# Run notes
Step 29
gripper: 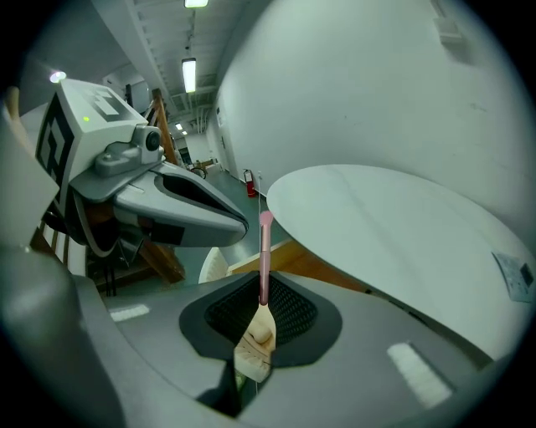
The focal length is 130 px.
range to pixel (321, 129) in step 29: 25 inches
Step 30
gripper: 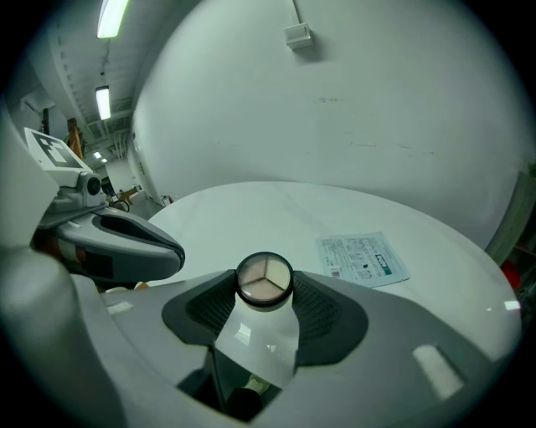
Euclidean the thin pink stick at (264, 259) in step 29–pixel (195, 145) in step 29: 207 inches
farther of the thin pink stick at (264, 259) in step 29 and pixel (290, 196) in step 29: Pixel (290, 196) in step 29
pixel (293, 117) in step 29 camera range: 30 inches
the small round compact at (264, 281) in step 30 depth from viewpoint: 3 inches
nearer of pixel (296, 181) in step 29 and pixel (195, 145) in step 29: Pixel (296, 181) in step 29
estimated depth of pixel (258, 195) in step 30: 18 inches
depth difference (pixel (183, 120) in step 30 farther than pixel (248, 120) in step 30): 9 inches
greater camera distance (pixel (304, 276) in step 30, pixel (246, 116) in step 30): Pixel (246, 116) in step 30
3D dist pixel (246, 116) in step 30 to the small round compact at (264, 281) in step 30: 25 inches
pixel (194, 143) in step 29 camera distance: 154 inches
